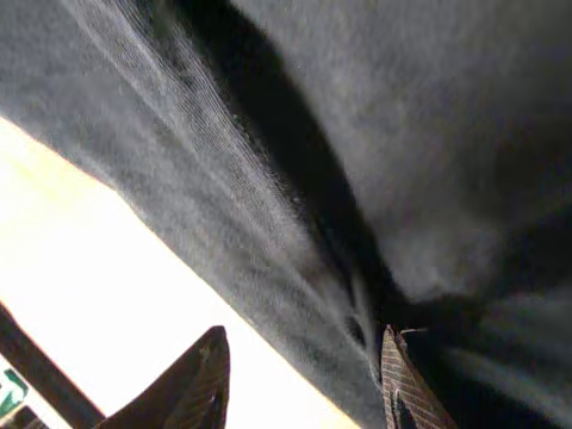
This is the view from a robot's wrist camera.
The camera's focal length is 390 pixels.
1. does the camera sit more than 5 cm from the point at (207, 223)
Yes
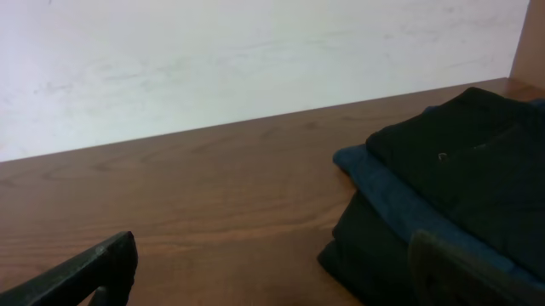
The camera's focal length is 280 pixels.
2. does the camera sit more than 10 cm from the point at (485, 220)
Yes
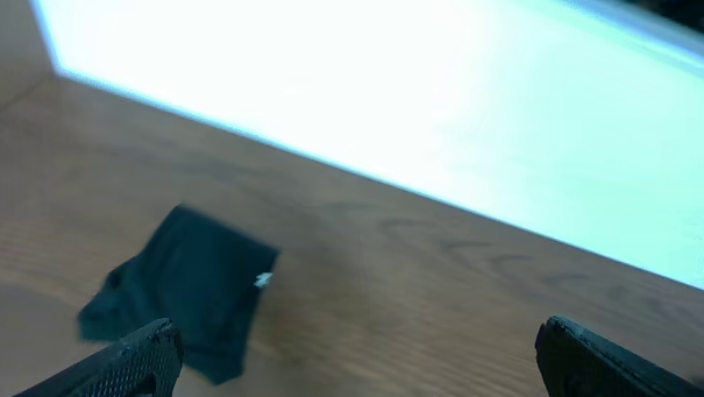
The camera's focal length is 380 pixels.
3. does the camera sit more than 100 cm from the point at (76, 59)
No
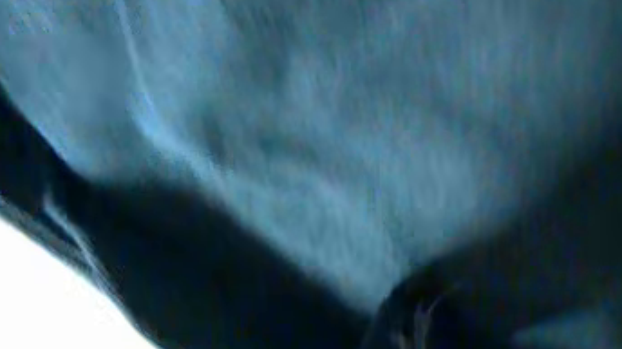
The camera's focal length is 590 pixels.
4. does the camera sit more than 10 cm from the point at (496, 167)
No
